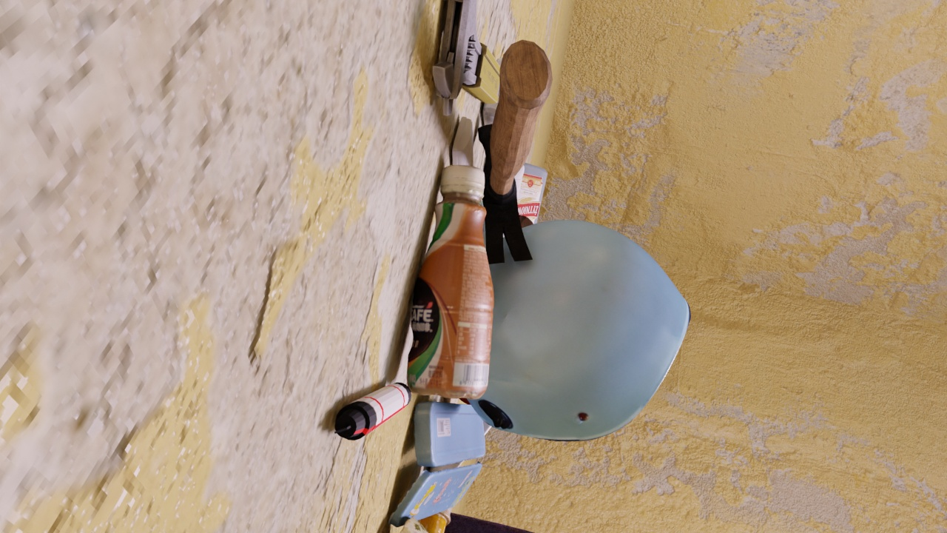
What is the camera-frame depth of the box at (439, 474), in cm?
71.5
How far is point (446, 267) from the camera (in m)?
0.47
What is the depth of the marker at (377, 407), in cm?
39.7
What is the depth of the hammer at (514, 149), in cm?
49.8
